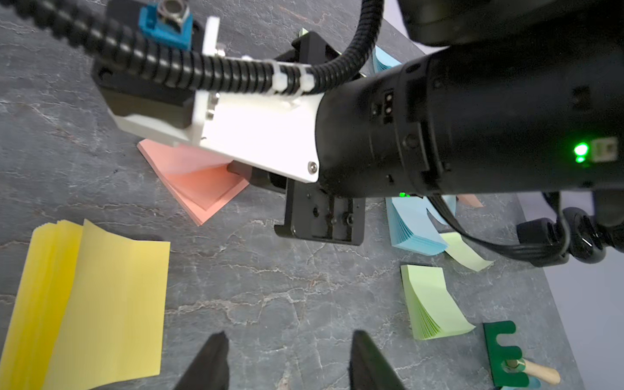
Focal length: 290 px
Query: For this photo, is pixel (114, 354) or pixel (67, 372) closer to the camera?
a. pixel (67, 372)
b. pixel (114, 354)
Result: a.
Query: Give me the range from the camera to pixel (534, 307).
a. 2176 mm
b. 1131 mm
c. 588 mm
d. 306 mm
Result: c.
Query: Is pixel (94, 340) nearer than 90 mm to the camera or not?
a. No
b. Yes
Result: a.
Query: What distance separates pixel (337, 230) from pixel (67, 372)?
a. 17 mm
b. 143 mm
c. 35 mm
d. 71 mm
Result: b.
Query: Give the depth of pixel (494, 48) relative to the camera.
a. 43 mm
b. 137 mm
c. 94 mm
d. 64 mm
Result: c.
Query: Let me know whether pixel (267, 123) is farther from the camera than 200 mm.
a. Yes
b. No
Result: b.
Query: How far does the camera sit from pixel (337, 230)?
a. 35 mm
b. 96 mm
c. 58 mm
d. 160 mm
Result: d.
